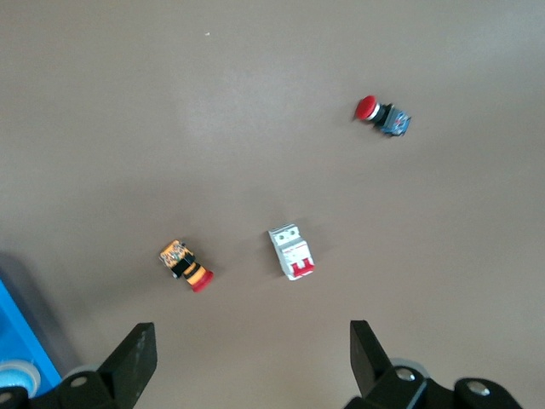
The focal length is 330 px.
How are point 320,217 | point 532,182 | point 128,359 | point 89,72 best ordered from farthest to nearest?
1. point 532,182
2. point 320,217
3. point 89,72
4. point 128,359

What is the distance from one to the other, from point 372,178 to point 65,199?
45.2 cm

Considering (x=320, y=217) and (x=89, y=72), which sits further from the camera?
(x=320, y=217)

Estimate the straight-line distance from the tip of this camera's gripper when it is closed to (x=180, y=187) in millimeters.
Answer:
340

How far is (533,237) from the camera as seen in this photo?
0.647m

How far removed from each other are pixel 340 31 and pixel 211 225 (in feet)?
1.130

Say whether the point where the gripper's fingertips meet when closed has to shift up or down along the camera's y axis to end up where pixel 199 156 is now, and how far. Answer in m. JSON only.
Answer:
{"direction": "up", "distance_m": 0.130}

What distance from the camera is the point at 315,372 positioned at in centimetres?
57.7

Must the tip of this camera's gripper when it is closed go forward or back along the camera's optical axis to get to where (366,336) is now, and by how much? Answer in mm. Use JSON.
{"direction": "back", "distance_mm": 34}

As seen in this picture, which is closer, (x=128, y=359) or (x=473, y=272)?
(x=128, y=359)

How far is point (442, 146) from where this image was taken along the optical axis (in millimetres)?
561

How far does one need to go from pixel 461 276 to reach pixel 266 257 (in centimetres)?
38.6

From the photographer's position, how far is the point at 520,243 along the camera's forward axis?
641 mm

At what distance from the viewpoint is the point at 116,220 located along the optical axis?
45.5 cm

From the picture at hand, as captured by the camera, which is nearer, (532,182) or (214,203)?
(214,203)

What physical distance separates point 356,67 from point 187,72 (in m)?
0.251

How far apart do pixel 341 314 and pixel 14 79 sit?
578 millimetres

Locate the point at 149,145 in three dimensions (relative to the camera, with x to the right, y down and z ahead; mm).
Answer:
(-171, -83, 450)

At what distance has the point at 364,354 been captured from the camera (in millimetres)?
123

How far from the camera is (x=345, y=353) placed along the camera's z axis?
0.586 m

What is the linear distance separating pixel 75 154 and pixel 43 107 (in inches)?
2.60

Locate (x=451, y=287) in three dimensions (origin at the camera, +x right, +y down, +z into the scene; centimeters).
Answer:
(33.5, 15.4, 61.8)

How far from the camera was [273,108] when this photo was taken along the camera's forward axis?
1.582 ft

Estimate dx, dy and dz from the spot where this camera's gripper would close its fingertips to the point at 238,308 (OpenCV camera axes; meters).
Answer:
(-0.045, 0.102, 0.358)

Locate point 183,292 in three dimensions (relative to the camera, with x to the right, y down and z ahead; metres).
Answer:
(-0.137, 0.131, 0.495)

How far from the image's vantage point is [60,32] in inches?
15.86

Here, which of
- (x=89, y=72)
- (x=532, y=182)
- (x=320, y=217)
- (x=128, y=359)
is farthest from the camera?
(x=532, y=182)
